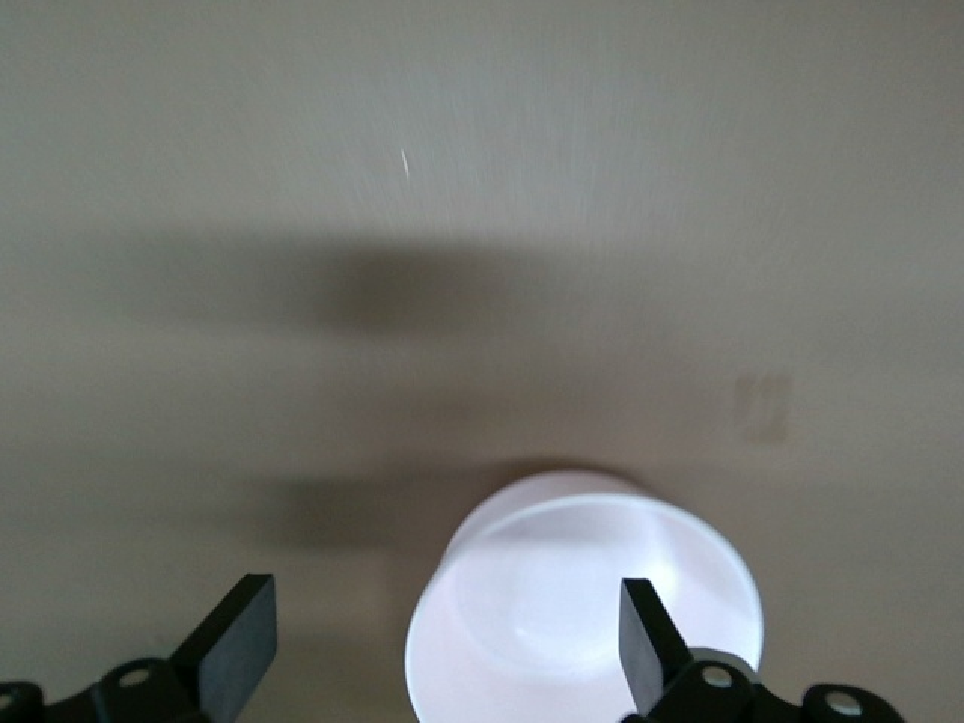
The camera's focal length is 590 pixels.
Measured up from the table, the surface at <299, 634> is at 0.0 cm.
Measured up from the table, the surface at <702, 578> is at 2.0 cm.
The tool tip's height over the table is 5.9 cm.
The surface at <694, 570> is 1.8 cm above the table.
